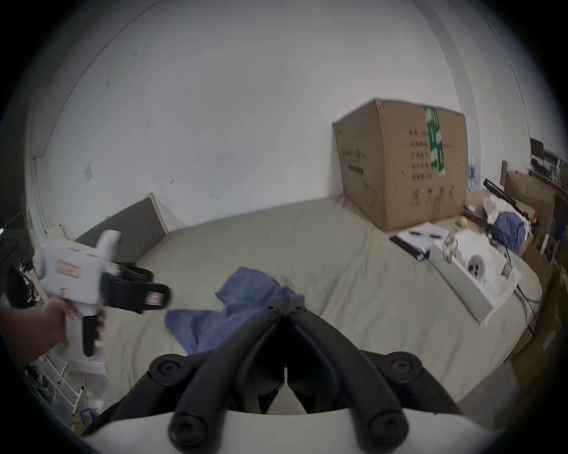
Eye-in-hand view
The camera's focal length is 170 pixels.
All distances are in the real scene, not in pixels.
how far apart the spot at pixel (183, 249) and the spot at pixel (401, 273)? 1024 mm
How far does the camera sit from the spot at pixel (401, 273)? 389 mm
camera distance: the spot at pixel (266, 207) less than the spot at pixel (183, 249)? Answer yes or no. No
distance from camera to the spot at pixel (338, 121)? 828 mm
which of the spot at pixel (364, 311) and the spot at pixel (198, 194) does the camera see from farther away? The spot at pixel (198, 194)
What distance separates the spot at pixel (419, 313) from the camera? 266 mm
